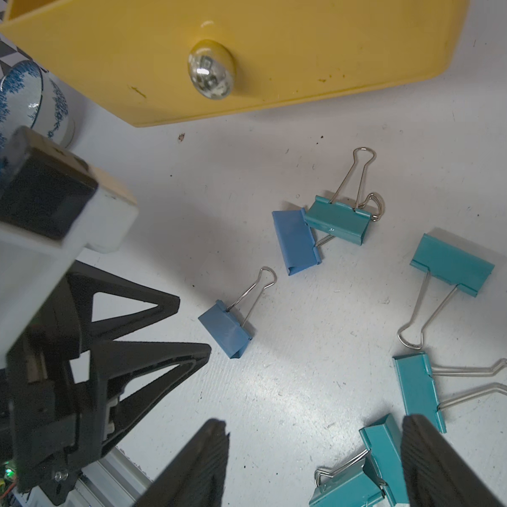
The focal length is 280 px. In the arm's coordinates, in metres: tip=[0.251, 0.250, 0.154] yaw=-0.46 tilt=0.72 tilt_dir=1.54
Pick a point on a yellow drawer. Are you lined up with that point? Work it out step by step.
Yellow drawer: at (310, 50)
Where the gripper would land if it went straight down: (354, 363)
Gap right in the picture ≈ 0.001 m
Gap up in the picture ≈ 0.141 m
Picture right, in the arm's axes = (cos(yaw), sin(yaw)) = (cos(-0.46), sin(-0.46)) = (0.896, -0.444)
Picture up, in the arm's axes = (-sin(yaw), cos(yaw)) = (0.444, 0.896)
Move = gap right * picture right + gap up * picture up = 0.001 * (0.896, -0.444) + 0.141 * (0.444, 0.896) = (0.063, 0.126) m
Target = tip + move = (0.251, 0.250) + (0.063, 0.126) = (0.314, 0.376) m
Length of the move = sqrt(0.063^2 + 0.126^2) = 0.141 m
Lined up (within 0.02 m)? 0.141 >= 0.02, so no
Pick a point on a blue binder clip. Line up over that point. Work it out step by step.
Blue binder clip: at (217, 319)
Where the gripper would land if it went straight down: (354, 363)
Gap right in the picture ≈ -0.120 m
Gap up in the picture ≈ 0.030 m
Picture right, in the arm's axes = (cos(yaw), sin(yaw)) = (cos(-0.46), sin(-0.46)) = (0.896, -0.444)
Picture up, in the arm's axes = (-sin(yaw), cos(yaw)) = (0.444, 0.896)
Move = gap right * picture right + gap up * picture up = -0.120 * (0.896, -0.444) + 0.030 * (0.444, 0.896) = (-0.094, 0.080) m
Target = tip + move = (0.251, 0.250) + (-0.094, 0.080) = (0.157, 0.330) m
Length of the move = sqrt((-0.094)^2 + 0.080^2) = 0.123 m
Lined up to begin with (within 0.02 m)? 0.123 >= 0.02, so no
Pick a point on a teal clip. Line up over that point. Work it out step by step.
Teal clip: at (440, 259)
Where the gripper would land if it went straight down: (354, 363)
Gap right in the picture ≈ 0.064 m
Gap up in the picture ≈ 0.072 m
Picture right, in the arm's axes = (cos(yaw), sin(yaw)) = (cos(-0.46), sin(-0.46)) = (0.896, -0.444)
Picture up, in the arm's axes = (-sin(yaw), cos(yaw)) = (0.444, 0.896)
Move = gap right * picture right + gap up * picture up = 0.064 * (0.896, -0.444) + 0.072 * (0.444, 0.896) = (0.089, 0.036) m
Target = tip + move = (0.251, 0.250) + (0.089, 0.036) = (0.340, 0.286) m
Length of the move = sqrt(0.089^2 + 0.036^2) = 0.096 m
Lined up to begin with (within 0.02 m)? 0.096 >= 0.02, so no
